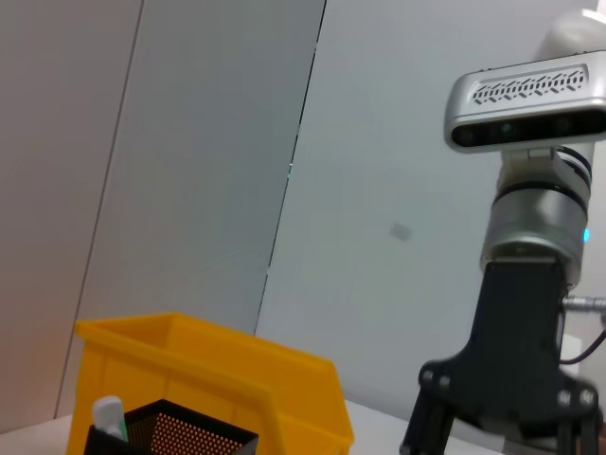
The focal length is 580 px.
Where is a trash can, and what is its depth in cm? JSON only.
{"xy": [208, 385], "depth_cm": 43.0}
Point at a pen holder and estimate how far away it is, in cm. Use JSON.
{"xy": [175, 431], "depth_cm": 36.7}
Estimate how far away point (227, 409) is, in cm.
42.5
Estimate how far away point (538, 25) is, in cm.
81.8
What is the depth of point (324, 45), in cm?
92.2
